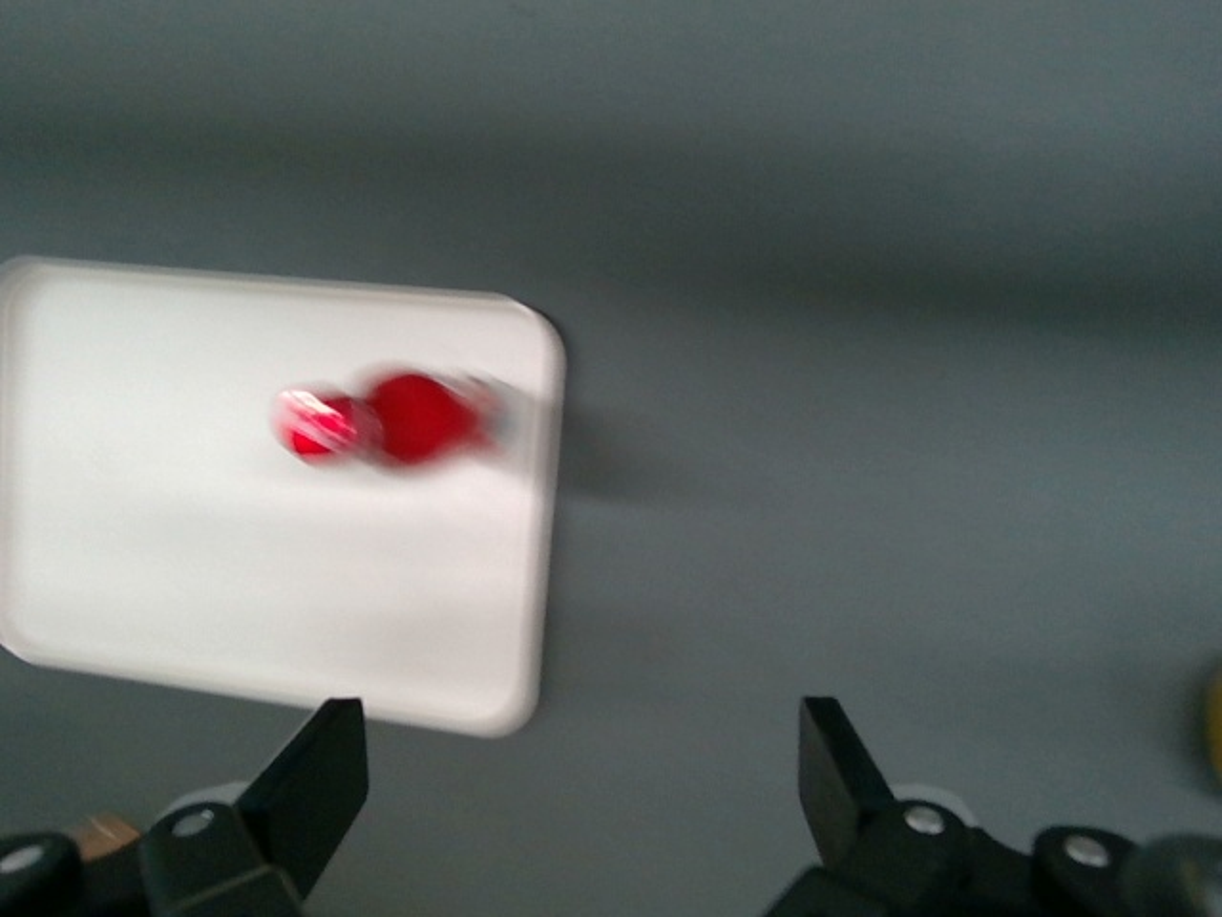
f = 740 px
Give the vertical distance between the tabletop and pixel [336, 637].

0.0 centimeters

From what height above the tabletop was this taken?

41.0 centimeters

